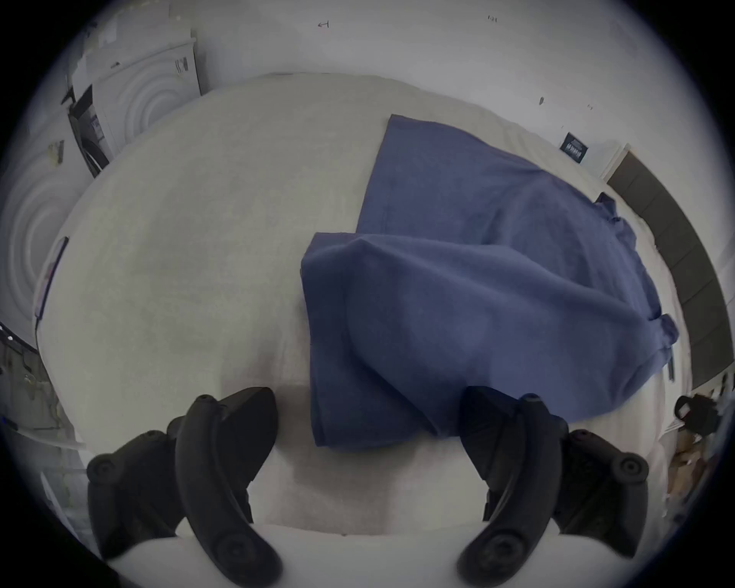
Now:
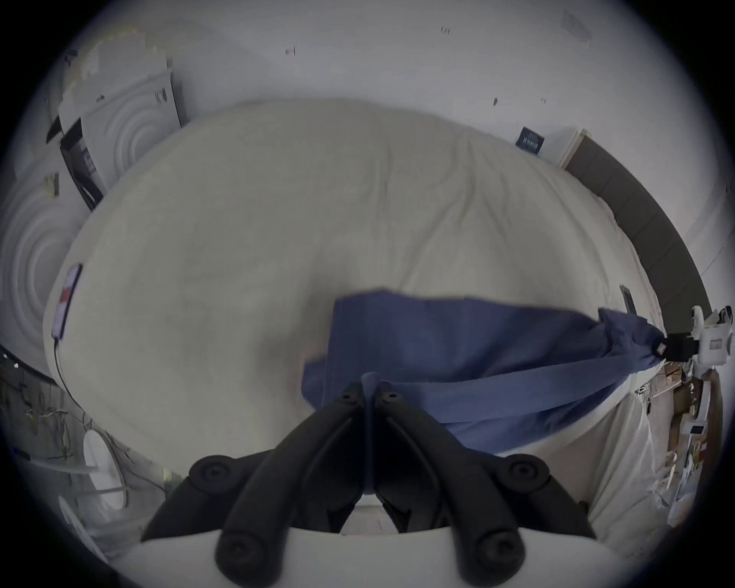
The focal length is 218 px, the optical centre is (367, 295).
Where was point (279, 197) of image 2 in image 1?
[281, 161]
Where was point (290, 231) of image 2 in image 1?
[285, 206]
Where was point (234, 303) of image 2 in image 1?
[179, 320]
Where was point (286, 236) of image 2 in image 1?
[278, 214]
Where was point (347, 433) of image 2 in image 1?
on the gripper
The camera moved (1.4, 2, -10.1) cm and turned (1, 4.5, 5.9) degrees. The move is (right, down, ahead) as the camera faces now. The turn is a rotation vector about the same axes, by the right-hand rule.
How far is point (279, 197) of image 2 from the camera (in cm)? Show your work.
Match in image 1: (281, 161)
Lens distortion: too large to triangulate
Depth ≈ 27.2 cm
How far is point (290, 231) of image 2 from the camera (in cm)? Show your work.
Match in image 1: (285, 206)
Lens distortion: too large to triangulate
Depth ≈ 24.3 cm
